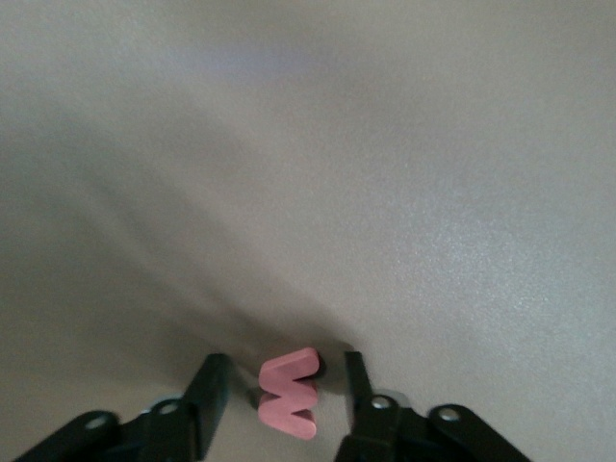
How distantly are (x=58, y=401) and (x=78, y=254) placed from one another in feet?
0.21

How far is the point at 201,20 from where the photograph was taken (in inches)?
5.78

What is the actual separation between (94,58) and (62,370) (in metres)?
0.13

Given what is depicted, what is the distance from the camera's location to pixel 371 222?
15.5 cm

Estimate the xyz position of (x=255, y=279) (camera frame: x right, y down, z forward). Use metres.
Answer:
(-0.023, 0.019, 0.155)

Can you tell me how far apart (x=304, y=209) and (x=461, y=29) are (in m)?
0.10

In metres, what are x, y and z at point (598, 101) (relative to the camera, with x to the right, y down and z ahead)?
(0.121, -0.055, 0.155)

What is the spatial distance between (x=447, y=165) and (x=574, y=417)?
12.6cm

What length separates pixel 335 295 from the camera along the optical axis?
0.16m

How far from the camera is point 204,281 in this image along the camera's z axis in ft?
0.51

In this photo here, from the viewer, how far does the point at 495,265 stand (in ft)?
0.52

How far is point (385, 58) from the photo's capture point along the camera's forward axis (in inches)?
5.92

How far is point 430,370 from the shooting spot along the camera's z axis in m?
0.16

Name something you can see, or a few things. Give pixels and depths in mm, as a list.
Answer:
- small pink flat W-shaped letter (288, 392): 152 mm

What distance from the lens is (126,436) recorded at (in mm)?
107
